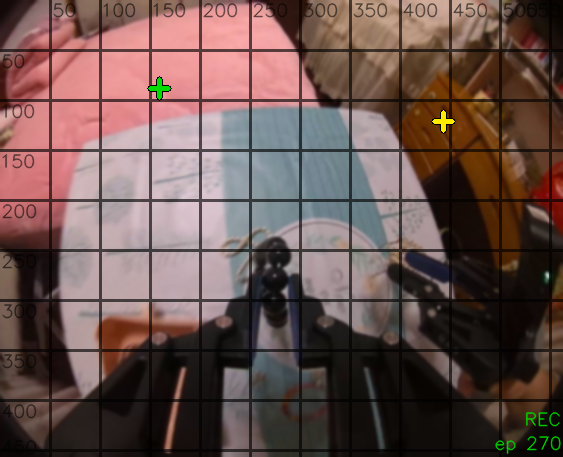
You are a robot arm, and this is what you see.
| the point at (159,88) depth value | 541 mm |
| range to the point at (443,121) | 638 mm |
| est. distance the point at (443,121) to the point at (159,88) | 1097 mm |
